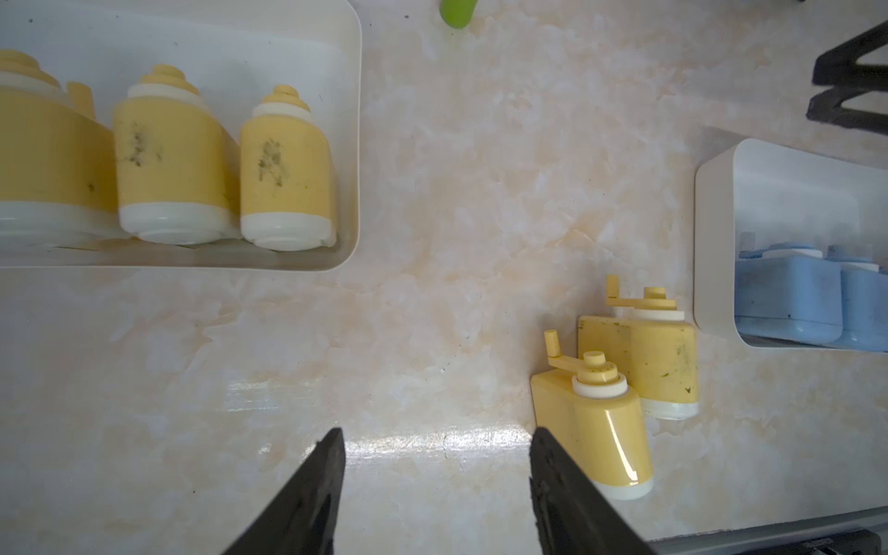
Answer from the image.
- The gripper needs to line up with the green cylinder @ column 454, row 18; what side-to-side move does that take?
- 13 mm to the right, more or less.
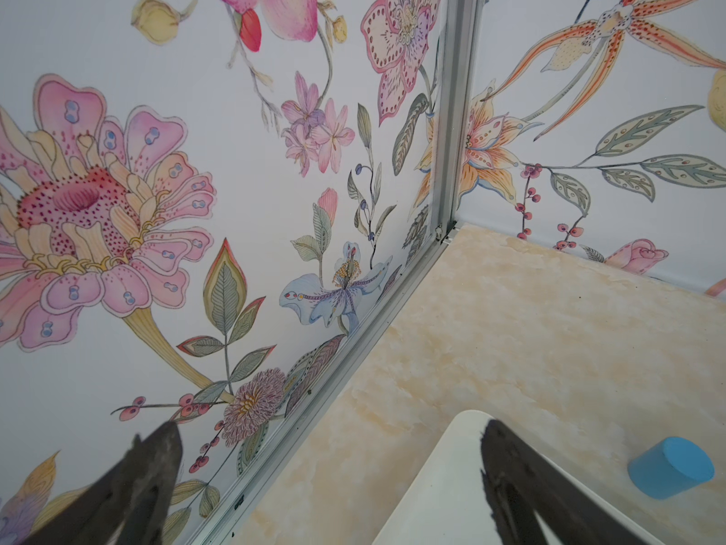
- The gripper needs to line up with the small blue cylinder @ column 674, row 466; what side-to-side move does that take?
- 264 mm to the right, more or less.
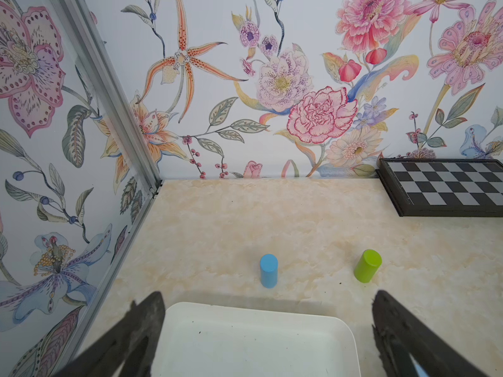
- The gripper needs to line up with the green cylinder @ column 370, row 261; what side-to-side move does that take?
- 163 mm to the right, more or less.
